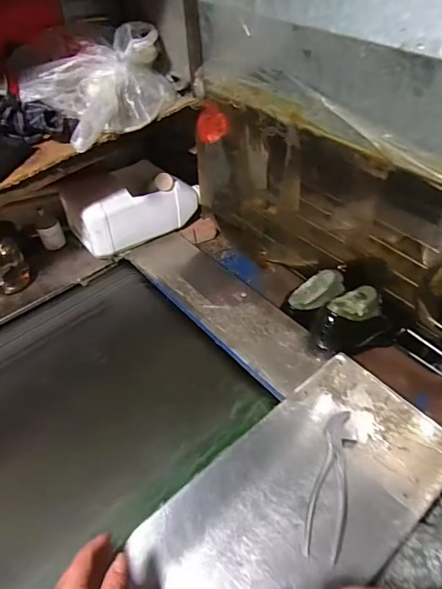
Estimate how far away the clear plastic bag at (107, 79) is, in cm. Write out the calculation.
Opposite edges: (18, 95), (159, 37)
Actual span ≈ 25.7 cm
Span in the image = √((159 - 18)² + (95 - 37)²) = 152 px
Focal length ≈ 400 px
Distance = focal length × actual span / span in the image = 400 × 25.7 / 152 = 67.6 cm
